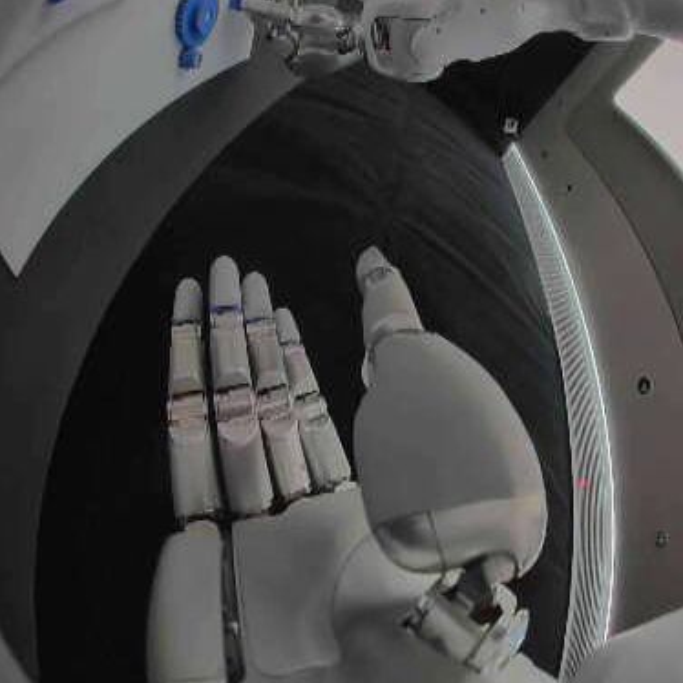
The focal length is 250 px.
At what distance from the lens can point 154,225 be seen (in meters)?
0.262

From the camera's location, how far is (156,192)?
0.239 metres

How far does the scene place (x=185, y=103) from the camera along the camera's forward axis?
210mm

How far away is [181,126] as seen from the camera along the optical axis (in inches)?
8.94

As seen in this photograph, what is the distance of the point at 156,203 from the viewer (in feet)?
0.816

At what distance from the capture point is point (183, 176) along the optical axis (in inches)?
11.15

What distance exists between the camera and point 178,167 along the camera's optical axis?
261 millimetres

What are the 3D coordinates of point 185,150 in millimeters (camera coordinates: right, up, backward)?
(-215, 207, -260)

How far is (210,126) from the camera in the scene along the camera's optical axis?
0.949 ft

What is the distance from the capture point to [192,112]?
232 mm
